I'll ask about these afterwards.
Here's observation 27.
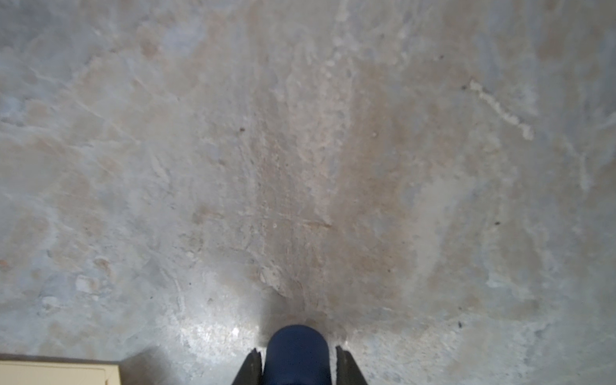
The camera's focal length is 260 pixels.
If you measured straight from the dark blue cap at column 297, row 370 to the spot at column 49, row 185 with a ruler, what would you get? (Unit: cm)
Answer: 10.4 cm
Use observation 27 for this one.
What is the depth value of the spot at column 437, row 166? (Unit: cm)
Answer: 9.1 cm
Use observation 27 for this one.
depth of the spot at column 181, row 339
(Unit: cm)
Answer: 9.9 cm
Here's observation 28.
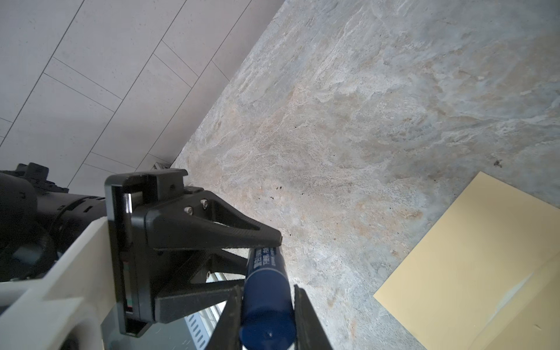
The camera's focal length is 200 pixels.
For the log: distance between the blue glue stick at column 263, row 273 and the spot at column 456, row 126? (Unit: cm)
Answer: 36.8 cm
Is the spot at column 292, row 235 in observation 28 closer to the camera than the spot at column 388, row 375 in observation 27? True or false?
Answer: false
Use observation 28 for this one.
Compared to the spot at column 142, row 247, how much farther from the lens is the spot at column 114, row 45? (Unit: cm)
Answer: 33.9 cm
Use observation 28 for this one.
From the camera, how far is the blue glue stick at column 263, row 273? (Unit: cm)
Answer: 10.4 cm
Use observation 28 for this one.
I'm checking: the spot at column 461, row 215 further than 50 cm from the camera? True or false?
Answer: false
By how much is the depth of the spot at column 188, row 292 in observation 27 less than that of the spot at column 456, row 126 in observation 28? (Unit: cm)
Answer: 20.1 cm
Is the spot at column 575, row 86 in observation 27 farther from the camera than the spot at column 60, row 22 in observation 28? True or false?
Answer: false
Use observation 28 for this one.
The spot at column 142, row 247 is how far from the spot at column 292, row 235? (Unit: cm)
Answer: 29.1 cm
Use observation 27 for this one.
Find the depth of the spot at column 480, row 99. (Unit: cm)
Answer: 8.8 cm
